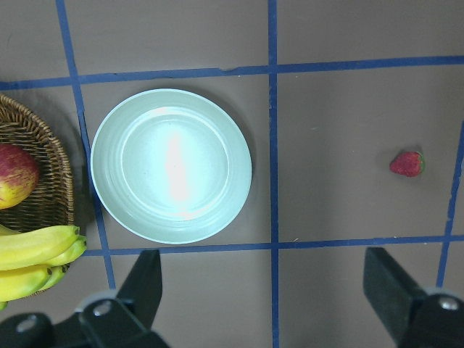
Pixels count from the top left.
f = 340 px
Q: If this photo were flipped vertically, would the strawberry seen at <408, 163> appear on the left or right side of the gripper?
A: right
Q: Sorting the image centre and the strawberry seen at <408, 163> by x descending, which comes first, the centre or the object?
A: the object
